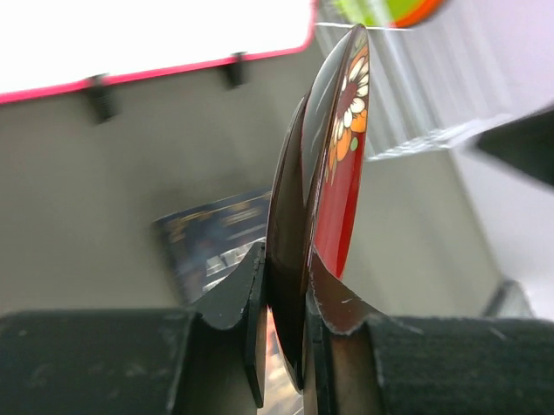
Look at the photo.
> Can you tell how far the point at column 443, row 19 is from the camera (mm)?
about 642 mm
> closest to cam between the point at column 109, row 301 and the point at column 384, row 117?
the point at column 109, row 301
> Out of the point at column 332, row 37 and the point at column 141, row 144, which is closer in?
the point at column 141, row 144
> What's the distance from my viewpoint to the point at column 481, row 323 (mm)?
about 33 mm
